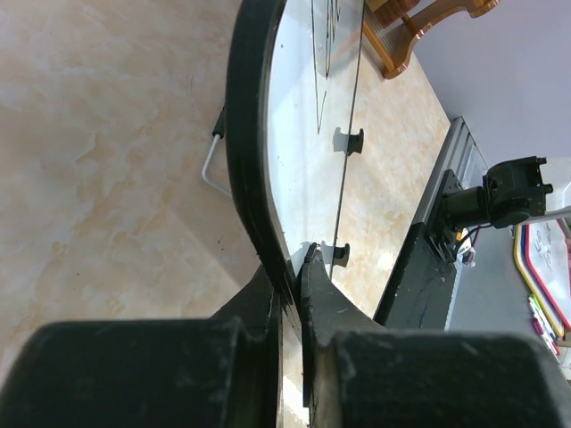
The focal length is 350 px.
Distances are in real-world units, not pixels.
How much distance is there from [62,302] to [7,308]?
0.025 m

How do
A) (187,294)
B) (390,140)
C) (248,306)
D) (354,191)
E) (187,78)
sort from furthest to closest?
(390,140), (354,191), (187,78), (187,294), (248,306)

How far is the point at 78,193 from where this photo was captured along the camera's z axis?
0.729 ft

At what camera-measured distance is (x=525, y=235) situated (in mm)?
839

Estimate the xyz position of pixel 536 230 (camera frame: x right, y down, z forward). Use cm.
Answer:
(64.3, 4.1, 89.9)

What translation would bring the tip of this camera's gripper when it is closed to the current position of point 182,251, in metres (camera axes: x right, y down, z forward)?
(-0.082, 0.009, 0.112)

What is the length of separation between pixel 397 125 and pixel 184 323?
57.9cm

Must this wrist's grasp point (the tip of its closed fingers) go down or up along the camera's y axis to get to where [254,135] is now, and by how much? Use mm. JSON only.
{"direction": "up", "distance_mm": 34}

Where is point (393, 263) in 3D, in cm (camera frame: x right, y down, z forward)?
(13.7, 6.5, 46.0)

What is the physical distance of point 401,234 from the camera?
0.490m

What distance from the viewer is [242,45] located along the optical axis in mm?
65

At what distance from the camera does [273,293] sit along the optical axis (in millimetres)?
97

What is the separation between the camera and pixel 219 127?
0.308 m

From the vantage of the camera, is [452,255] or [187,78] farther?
[452,255]

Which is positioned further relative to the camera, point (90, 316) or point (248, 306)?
point (90, 316)

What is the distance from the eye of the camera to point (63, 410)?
0.099 ft

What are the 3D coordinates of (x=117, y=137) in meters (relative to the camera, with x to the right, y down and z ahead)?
(-0.123, -0.055, 0.247)

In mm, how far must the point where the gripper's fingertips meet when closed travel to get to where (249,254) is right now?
158

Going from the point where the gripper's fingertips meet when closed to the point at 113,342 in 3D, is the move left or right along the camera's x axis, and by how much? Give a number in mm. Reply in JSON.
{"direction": "left", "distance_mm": 18}

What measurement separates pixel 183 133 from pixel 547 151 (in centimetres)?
82.0

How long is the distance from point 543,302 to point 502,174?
50.1cm

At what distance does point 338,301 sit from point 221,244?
0.208 metres

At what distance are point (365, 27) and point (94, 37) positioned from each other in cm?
40.5

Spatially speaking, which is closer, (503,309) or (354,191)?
(354,191)

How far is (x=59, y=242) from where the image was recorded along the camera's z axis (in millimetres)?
209

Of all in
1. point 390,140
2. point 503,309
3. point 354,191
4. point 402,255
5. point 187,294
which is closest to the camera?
point 187,294

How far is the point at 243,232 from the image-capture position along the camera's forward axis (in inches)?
11.94
